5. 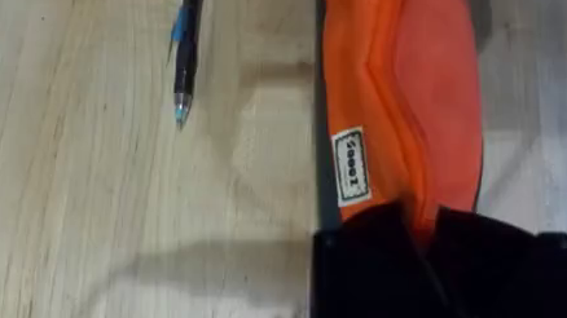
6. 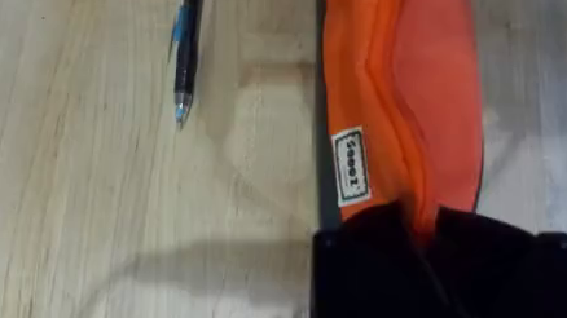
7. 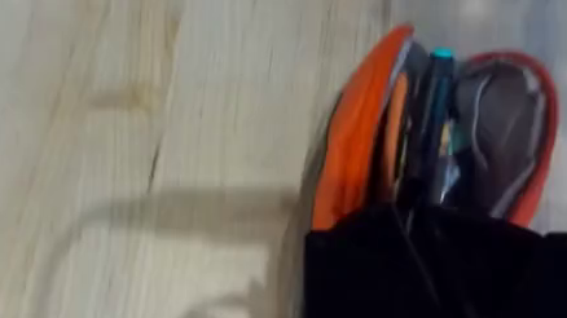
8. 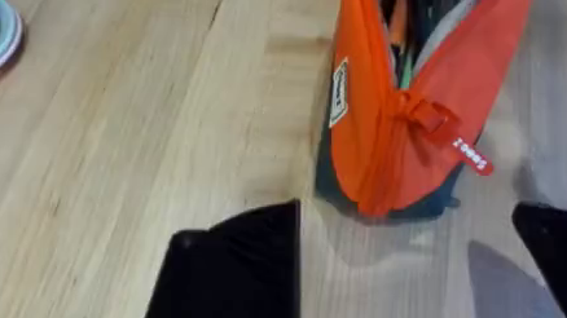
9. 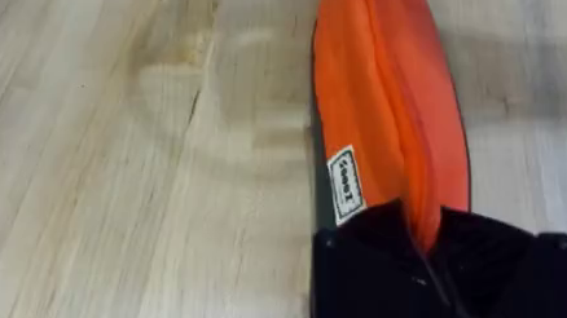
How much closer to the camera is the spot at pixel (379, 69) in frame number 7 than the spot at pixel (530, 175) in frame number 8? 6.3 cm
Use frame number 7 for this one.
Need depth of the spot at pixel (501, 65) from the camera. 23.3 cm
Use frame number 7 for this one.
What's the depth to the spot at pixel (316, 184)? 29.1 cm
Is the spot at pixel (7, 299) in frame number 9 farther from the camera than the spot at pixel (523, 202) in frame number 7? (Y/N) Y
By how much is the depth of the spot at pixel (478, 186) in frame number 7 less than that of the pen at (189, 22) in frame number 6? 7.1 cm
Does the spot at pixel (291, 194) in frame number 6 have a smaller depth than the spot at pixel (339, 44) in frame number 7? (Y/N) Y
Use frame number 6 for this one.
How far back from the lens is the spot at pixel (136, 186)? 27.4 cm
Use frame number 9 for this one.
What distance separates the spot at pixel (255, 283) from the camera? 26.4 cm
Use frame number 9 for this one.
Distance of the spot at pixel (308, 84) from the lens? 33.1 cm
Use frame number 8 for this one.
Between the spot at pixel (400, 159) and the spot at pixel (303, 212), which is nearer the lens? the spot at pixel (400, 159)
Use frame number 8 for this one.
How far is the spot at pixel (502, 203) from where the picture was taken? 27.4 cm
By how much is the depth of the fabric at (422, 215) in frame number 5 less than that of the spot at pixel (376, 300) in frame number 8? 9.0 cm
